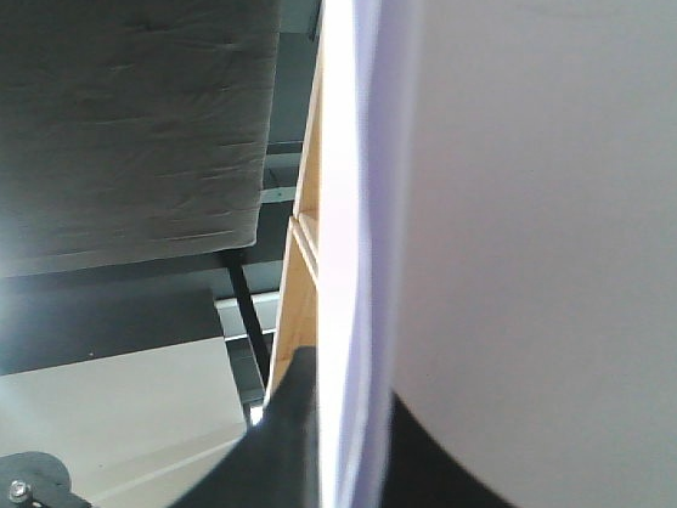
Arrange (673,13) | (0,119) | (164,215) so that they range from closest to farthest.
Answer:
(673,13), (0,119), (164,215)

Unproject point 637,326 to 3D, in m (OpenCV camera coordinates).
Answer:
(0.107, 0.026, 0.219)

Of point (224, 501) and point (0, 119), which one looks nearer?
point (224, 501)

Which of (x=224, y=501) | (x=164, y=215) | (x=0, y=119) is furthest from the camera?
(x=164, y=215)

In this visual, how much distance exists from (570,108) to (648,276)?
6.6 cm

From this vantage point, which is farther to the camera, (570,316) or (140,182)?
(140,182)

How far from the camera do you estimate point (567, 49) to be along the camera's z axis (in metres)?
0.195

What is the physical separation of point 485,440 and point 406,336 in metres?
0.055

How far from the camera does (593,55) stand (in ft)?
0.638

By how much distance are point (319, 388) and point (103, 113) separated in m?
0.773

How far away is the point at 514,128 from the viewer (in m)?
0.208

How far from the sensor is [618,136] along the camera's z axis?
0.202m

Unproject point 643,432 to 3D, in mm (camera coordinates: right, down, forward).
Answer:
(114, 66, 228)

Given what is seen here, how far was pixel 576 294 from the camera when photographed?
0.718 ft

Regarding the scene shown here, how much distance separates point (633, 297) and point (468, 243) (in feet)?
0.199

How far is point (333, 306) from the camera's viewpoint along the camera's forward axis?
12.1 centimetres

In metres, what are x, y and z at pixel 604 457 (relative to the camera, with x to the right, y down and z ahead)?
(0.100, 0.077, 0.231)

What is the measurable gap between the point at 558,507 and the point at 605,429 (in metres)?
0.035

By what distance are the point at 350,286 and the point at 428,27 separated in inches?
4.41

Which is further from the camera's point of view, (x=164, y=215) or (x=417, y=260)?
(x=164, y=215)

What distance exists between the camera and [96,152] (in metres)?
0.839

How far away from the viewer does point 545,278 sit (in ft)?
0.719

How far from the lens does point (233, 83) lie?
2.682 feet
